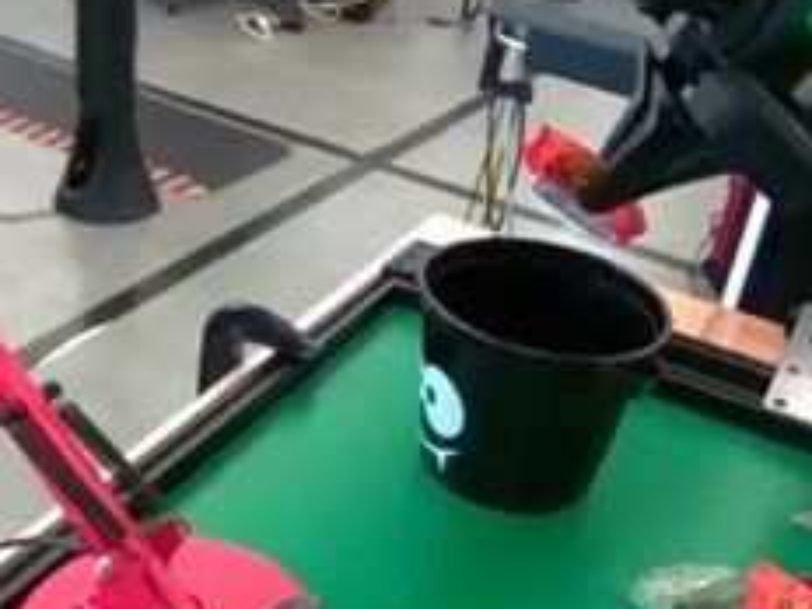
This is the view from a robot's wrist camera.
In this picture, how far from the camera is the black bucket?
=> About 0.721 m
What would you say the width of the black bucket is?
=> About 0.125 m
